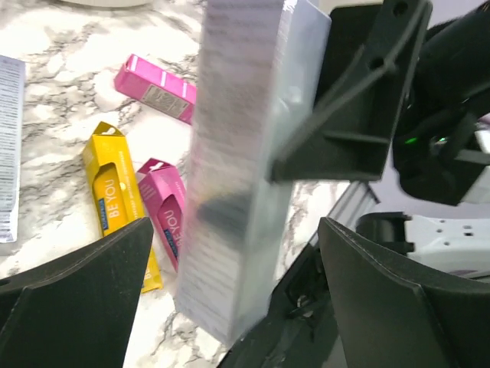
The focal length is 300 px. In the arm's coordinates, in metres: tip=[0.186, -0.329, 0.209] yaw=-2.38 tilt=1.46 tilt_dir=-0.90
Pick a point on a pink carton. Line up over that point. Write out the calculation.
Pink carton: at (140, 80)
Going straight down, the gripper lands at: (234, 225)
Offset right in the picture ≈ -0.034 m
Offset up in the picture ≈ 0.234 m
Picture right, in the arm's axes = (cos(yaw), sin(yaw)) = (cos(-2.38), sin(-2.38)) = (-0.724, -0.690)
Picture up, in the arm's axes = (-sin(yaw), cos(yaw)) = (0.690, -0.724)
Move = offset right × picture right + offset up × picture up = -0.034 × (-0.724, -0.690) + 0.234 × (0.690, -0.724) = (0.186, -0.146) m
Goal = tip + move = (0.186, -0.329) + (0.186, -0.146) = (0.372, -0.475) m
Distance to move = √(0.186² + (-0.146)²) = 0.236 m
Lined up already (within 0.02 m)? 0.236 ≥ 0.02, so no
